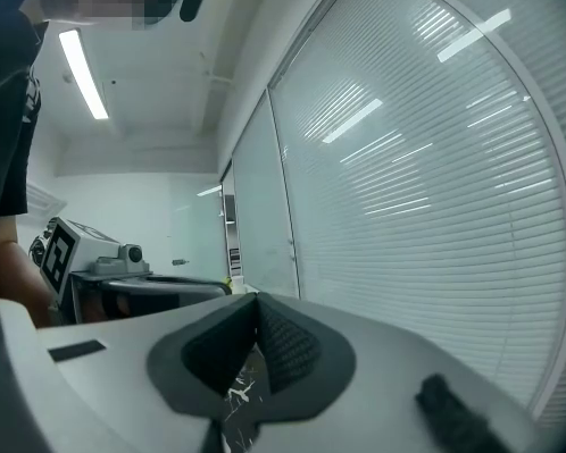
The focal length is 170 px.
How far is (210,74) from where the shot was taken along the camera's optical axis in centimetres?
163.0

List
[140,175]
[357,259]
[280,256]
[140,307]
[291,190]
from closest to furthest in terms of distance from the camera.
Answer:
[140,307] < [357,259] < [291,190] < [280,256] < [140,175]

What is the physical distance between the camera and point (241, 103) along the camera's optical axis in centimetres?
163.0

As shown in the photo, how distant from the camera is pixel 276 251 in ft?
3.979

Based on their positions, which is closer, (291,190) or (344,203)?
(344,203)

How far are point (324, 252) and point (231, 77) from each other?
270.2 centimetres

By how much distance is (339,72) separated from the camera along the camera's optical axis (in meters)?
0.604

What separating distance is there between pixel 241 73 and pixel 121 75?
1.669m

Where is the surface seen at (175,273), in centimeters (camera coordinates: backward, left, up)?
(-226.7, 159.9, -74.6)

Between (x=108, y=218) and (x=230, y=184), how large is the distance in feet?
7.049

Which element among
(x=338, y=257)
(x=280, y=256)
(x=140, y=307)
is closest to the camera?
(x=140, y=307)

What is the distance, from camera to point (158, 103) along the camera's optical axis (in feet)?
6.098

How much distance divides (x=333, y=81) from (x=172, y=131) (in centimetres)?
321.1

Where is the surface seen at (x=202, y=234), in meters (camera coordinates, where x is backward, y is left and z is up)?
(-2.570, 1.281, -0.147)

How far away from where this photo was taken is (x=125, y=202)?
79.31 inches

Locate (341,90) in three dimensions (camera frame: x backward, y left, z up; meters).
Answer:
(-0.622, -0.283, 0.594)

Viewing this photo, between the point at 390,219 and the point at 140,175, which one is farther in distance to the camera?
the point at 140,175

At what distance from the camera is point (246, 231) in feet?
5.780

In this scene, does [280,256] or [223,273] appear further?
[223,273]

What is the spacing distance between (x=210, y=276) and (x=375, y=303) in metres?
2.475

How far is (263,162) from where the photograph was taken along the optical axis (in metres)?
1.318

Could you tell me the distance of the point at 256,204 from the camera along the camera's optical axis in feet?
4.846

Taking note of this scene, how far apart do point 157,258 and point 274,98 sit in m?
2.603
